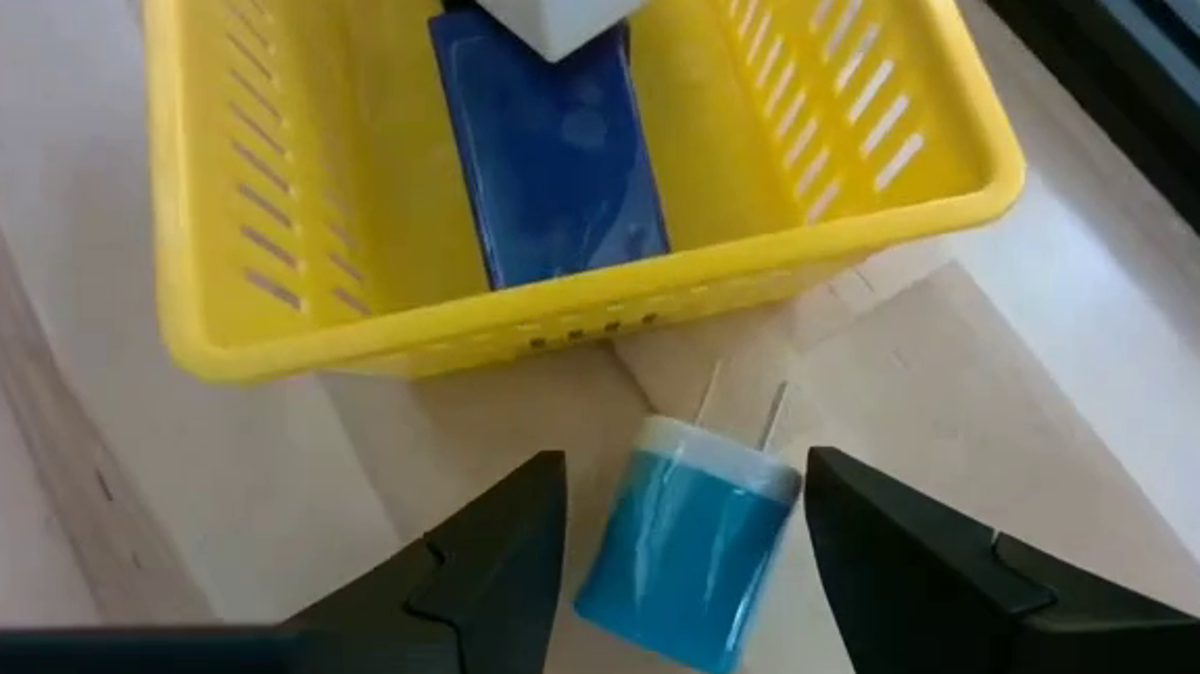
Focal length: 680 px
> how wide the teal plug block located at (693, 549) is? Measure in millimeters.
About 25 mm
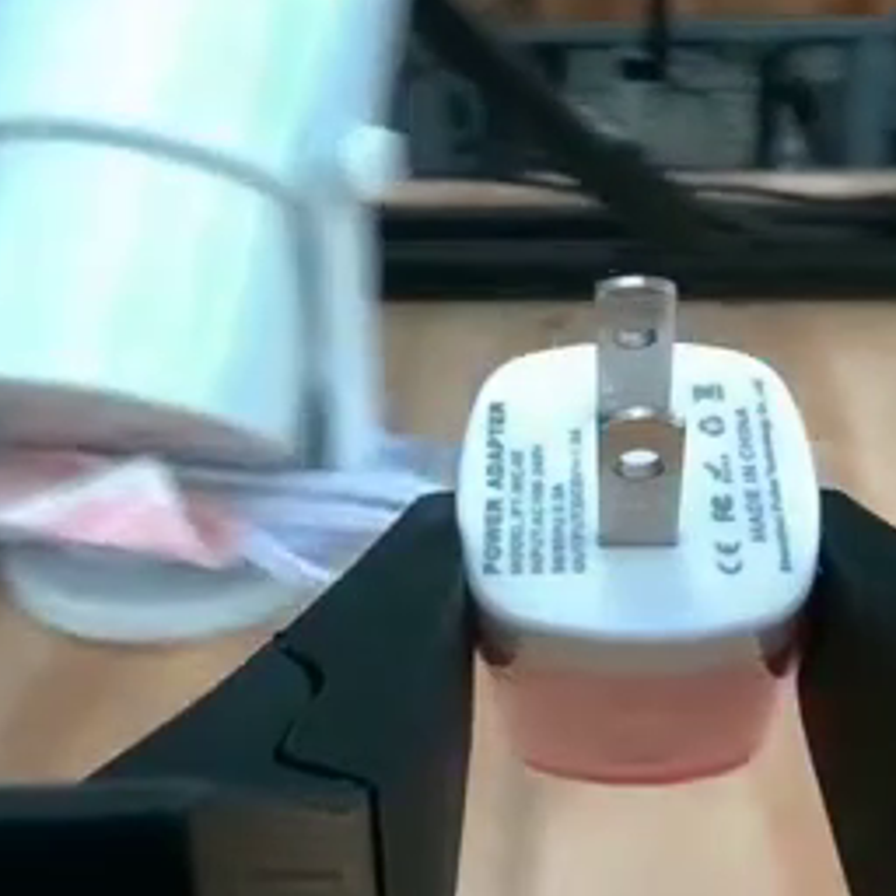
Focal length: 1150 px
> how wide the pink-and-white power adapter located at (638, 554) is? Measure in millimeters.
About 29 mm
